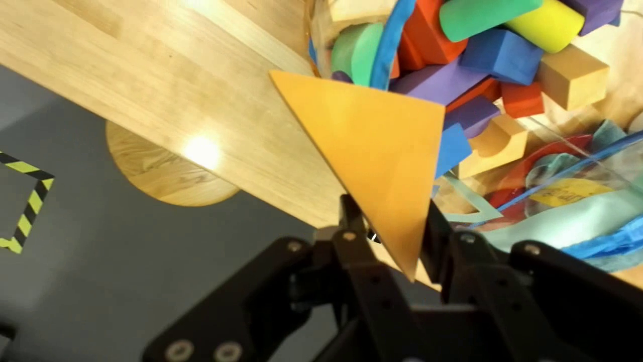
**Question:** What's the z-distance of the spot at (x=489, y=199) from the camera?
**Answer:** Estimated at 58.2cm.

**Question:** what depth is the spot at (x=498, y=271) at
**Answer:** Close to 10.1cm.

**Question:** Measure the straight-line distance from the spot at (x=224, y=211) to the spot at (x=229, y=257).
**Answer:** My estimate is 26.1cm.

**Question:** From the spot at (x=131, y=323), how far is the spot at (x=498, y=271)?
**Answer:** Best guess: 224.6cm.

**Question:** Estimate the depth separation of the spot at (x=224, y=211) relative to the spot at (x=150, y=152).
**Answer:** Close to 89.2cm.

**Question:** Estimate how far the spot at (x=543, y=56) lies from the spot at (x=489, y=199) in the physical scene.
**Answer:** I get 26.5cm.

